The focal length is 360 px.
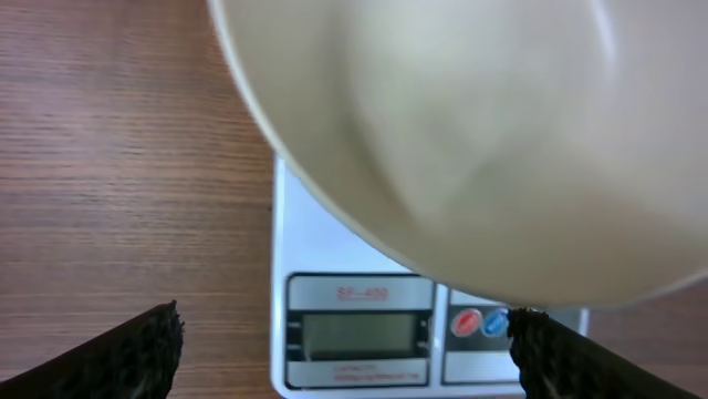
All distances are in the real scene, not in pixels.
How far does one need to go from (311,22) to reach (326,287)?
0.10m

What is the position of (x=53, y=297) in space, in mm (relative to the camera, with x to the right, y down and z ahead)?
(-142, 46, 167)

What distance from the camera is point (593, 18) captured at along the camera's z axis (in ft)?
0.49

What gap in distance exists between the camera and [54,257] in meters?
0.17

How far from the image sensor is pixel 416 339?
165 millimetres

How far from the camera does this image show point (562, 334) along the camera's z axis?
0.08m

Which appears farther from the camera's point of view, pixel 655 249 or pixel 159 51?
pixel 159 51

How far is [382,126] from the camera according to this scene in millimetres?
145

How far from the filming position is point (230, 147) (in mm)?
176

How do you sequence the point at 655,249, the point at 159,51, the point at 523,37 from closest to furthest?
1. the point at 655,249
2. the point at 523,37
3. the point at 159,51

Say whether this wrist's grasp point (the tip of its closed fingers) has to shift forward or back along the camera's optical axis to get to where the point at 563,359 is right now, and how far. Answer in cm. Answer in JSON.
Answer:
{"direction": "back", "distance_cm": 1.8}

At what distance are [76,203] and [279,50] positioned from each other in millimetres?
135

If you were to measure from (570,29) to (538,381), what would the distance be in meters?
0.14

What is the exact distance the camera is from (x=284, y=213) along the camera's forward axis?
6.12 inches

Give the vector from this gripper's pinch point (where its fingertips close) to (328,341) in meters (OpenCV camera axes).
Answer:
(-0.011, 0.030, 0.065)

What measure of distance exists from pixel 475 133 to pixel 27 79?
20.7 cm

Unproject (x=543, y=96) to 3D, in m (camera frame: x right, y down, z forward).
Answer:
(0.081, -0.044, 0.153)

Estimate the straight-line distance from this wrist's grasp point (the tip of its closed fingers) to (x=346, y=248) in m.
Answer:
0.06

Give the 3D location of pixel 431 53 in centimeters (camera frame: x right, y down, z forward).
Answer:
(3.2, -6.1, 14.9)

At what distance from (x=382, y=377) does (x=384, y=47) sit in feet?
0.48

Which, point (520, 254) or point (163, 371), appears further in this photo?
point (520, 254)

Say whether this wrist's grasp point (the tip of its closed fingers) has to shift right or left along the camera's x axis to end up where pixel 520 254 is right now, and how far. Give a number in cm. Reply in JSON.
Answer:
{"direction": "right", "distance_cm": 5.4}

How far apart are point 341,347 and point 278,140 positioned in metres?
0.12

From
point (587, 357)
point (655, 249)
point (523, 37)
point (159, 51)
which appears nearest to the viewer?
point (587, 357)

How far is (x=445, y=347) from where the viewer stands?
0.17 meters

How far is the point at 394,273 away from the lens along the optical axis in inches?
6.31

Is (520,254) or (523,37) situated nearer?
(520,254)
